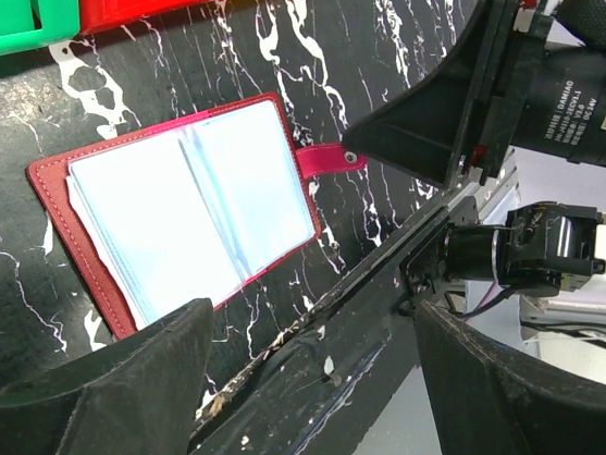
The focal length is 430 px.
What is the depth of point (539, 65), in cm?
19.7
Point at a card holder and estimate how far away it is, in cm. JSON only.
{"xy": [51, 173], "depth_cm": 18.4}
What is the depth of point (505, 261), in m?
0.42
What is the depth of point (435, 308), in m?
0.13
